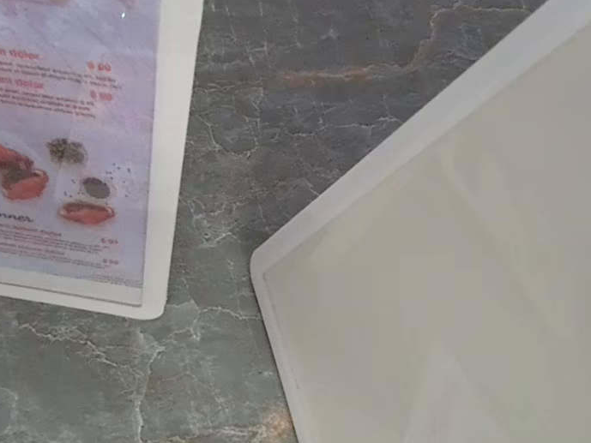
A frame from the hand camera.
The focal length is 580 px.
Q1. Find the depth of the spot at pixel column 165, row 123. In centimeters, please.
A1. Estimated at 16.7 cm.

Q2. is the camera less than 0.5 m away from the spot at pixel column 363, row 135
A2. yes

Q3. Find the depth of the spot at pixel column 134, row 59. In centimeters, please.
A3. I'd estimate 14.9 cm.

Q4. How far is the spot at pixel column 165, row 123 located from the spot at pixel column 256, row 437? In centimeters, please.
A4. I get 14.8 cm.

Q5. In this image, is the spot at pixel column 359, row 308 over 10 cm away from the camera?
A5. yes

